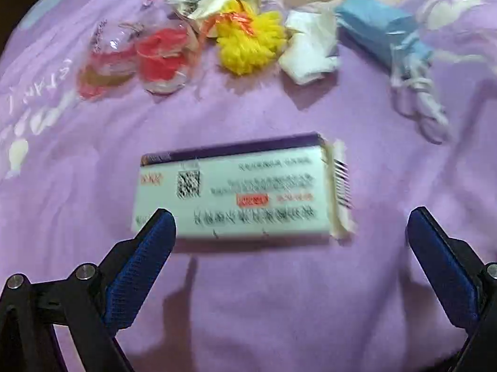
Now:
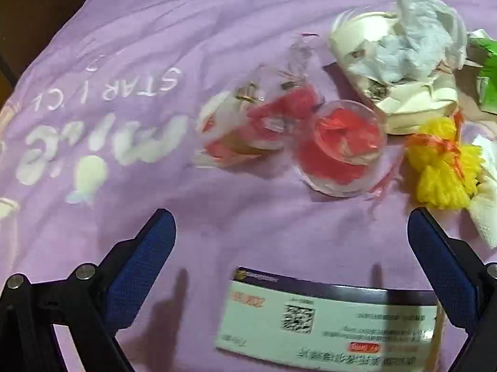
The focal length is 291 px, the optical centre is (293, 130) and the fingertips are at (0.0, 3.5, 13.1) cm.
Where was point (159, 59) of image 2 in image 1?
[57, 59]
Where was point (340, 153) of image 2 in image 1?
[156, 53]
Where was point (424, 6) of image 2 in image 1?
out of view
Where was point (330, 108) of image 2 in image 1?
[153, 31]
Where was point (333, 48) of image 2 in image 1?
out of view
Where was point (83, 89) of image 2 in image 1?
[9, 104]
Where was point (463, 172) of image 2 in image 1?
[256, 32]
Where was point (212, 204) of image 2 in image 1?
[90, 129]
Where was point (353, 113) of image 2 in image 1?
[170, 28]
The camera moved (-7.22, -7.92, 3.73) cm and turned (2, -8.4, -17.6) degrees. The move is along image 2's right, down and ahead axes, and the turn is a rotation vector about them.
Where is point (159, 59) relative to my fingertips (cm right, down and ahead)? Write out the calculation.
In image 1: (57, 59)
Lens distortion: too large to triangulate
Estimated depth ≈ 24.8 cm
Right of the camera ≈ -12.6 cm
Down from the camera ≈ -6.7 cm
Offset = (right, down, depth) − fingertips = (-12.6, -6.7, 24.8) − (0.0, 3.5, 13.1) = (-12.6, -10.2, 11.7) cm
Would closing now pinch that exact spot? no
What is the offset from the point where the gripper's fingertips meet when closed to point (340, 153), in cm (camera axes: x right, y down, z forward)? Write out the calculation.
In image 1: (156, 53)
Lens distortion: too large to triangulate
Estimated depth ≈ 15.2 cm
Right of the camera = (x − centre x) × depth ÷ focal length = (340 − 293) × 15.2 ÷ 291 = 2.5 cm
Down from the camera = (y − centre y) × depth ÷ focal length = (153 − 130) × 15.2 ÷ 291 = 1.2 cm
Offset = (right, down, depth) − fingertips = (2.5, 1.2, 15.2) − (0.0, 3.5, 13.1) = (2.5, -2.3, 2.1) cm
Would closing now pinch that exact spot? no
